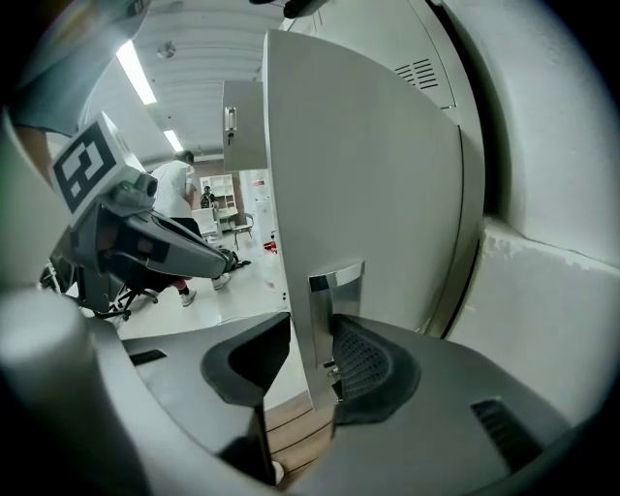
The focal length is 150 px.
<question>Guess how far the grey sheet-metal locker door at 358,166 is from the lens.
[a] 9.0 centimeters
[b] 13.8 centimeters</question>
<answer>a</answer>
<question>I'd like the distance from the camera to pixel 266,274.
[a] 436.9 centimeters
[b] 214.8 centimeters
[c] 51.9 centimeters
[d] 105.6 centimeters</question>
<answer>d</answer>
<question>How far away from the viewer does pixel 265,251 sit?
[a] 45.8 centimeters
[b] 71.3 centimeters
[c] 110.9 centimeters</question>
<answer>c</answer>
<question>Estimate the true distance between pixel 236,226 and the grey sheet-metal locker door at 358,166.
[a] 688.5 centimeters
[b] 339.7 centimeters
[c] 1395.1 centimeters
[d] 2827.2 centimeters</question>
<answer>b</answer>
